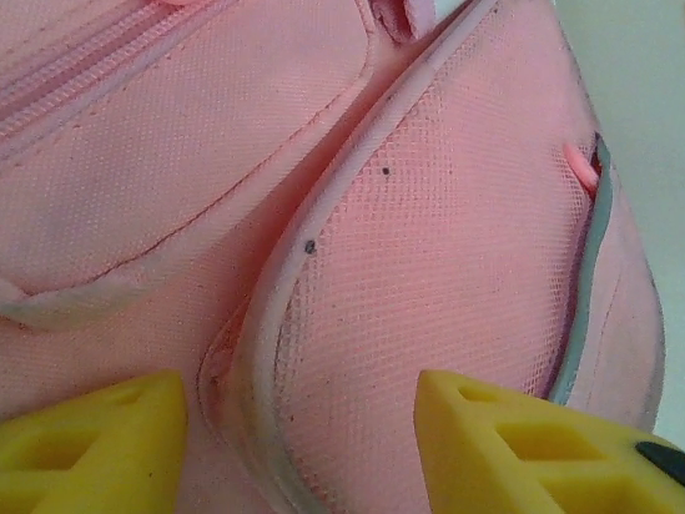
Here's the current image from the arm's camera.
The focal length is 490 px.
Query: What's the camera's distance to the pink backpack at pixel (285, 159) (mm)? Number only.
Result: 102
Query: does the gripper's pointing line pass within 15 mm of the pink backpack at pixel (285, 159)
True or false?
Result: False.
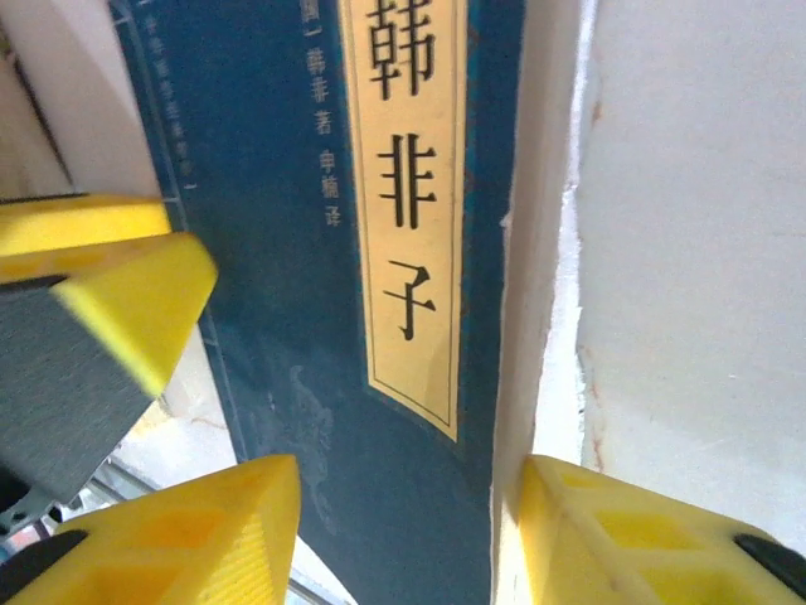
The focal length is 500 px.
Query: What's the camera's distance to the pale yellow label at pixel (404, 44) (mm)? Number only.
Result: 85
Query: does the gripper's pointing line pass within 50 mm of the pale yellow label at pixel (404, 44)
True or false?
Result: False.
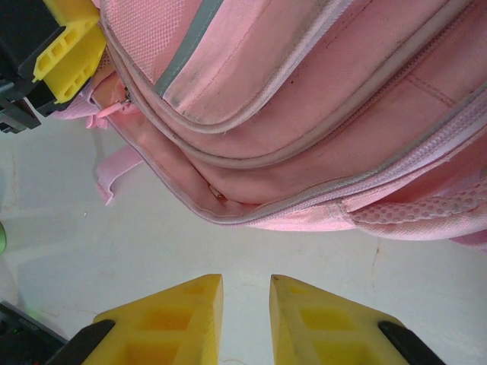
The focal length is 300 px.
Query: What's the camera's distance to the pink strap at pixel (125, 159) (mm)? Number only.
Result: 294
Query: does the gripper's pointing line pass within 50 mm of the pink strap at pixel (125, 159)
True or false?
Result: False.
